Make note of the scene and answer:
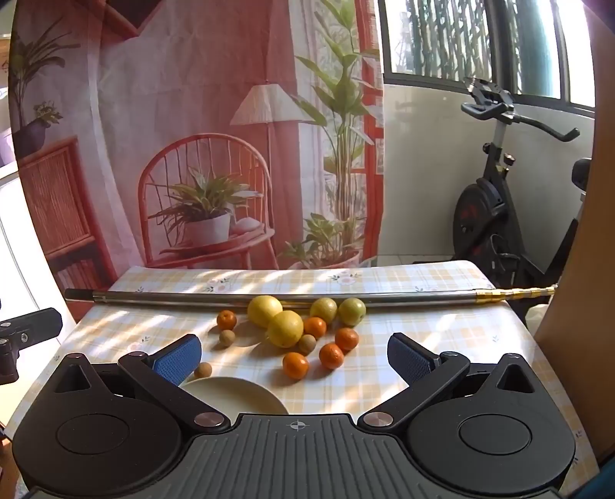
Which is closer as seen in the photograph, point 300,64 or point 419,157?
point 300,64

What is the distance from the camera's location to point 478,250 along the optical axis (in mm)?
1107

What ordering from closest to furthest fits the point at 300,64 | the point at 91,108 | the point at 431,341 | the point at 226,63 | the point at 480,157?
the point at 431,341 < the point at 91,108 < the point at 226,63 < the point at 300,64 < the point at 480,157

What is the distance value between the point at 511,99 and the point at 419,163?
2.048ft

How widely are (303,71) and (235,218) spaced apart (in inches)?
20.16

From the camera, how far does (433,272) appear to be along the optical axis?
60.1cm

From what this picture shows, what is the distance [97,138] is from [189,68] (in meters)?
0.301

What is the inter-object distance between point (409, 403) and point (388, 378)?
0.351 metres

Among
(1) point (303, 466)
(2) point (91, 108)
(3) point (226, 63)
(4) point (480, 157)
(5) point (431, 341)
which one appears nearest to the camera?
(1) point (303, 466)

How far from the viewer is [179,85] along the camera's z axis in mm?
597

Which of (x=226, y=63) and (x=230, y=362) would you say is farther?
(x=226, y=63)

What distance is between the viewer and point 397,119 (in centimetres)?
124.5

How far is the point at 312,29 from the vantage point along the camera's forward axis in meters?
0.673

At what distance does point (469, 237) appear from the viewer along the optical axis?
1164 millimetres

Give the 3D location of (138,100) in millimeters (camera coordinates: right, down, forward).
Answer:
(-400, -430, 563)

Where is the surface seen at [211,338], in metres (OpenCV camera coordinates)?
(-0.142, 0.121, 0.470)

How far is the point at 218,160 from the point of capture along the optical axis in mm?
749

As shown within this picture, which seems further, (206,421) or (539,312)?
(539,312)

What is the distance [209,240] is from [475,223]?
3.686 feet

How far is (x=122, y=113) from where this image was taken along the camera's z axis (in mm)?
557

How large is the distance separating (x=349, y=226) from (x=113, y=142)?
858 mm

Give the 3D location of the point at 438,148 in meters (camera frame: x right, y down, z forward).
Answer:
(0.759, -0.630, 1.281)

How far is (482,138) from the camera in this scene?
1186 millimetres
